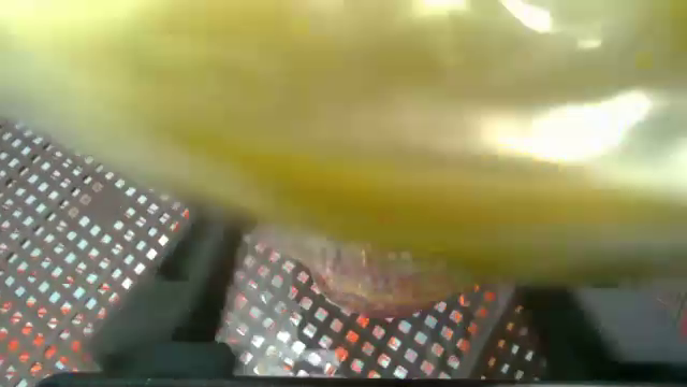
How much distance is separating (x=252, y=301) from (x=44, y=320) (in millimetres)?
135

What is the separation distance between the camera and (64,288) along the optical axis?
22.5cm

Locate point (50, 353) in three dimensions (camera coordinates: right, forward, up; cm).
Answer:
(-18.1, 21.5, -9.6)

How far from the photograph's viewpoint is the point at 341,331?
8.23 inches

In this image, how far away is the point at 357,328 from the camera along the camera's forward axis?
0.209m

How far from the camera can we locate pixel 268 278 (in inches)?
8.61

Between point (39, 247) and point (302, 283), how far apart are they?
181 mm

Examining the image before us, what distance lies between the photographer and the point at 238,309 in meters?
0.215

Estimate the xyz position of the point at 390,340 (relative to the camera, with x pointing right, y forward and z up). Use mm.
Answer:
(28, 206, -84)

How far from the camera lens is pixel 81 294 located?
22.3cm

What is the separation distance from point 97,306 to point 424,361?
205 mm

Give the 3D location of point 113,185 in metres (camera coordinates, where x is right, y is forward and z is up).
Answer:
(-0.160, 0.243, 0.009)

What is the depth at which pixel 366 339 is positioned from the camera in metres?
0.207

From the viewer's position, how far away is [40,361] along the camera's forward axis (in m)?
0.214

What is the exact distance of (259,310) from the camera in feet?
0.703
